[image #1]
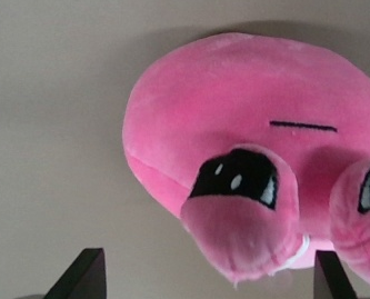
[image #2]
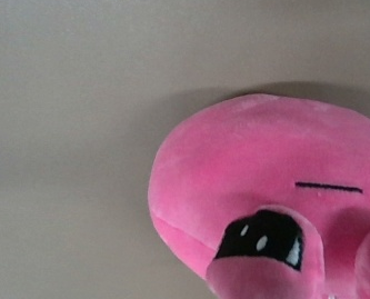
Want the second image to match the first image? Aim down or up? Down.
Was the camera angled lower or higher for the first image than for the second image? Lower.
